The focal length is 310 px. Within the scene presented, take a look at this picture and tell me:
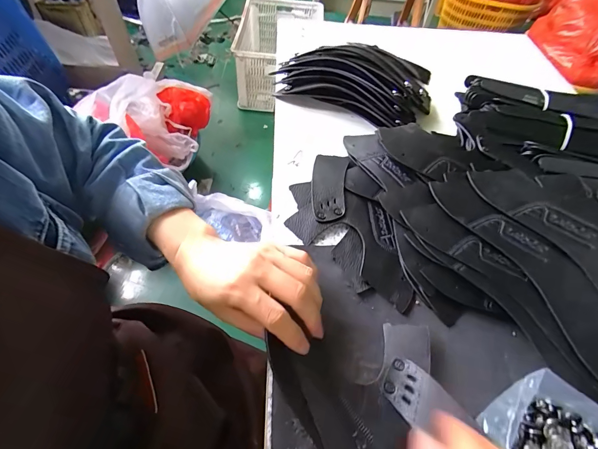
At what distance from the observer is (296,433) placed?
0.732ft

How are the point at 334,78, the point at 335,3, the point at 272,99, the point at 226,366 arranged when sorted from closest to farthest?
the point at 226,366 < the point at 334,78 < the point at 272,99 < the point at 335,3

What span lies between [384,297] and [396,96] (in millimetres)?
288

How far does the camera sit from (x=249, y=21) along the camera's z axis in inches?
81.06

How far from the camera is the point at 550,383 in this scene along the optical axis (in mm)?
204

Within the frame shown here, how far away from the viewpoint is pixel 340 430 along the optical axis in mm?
225

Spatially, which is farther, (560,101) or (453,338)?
(560,101)

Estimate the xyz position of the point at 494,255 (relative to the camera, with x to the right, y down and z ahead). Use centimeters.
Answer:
(17.6, 2.7, 28.4)

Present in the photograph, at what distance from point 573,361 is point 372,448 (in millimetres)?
162

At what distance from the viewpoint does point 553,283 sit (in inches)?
10.25

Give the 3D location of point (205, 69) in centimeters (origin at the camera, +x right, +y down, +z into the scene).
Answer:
(-58.7, -97.2, 193.5)

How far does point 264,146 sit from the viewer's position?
1.602 meters

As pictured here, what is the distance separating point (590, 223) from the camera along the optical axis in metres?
0.271

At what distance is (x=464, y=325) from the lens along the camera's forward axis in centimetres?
27.5

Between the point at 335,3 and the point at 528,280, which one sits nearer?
the point at 528,280

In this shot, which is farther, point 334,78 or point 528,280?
point 334,78

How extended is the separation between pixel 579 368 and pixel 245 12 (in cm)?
211.0

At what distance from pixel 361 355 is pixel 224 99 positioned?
1898 mm

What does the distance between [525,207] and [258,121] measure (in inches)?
60.71

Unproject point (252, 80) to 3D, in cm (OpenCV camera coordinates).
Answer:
(-24.3, -74.1, 160.1)

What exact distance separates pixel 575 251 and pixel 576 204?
1.89 inches

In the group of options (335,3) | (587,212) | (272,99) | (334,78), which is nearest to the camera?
(587,212)

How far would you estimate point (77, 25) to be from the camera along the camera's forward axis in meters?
1.631
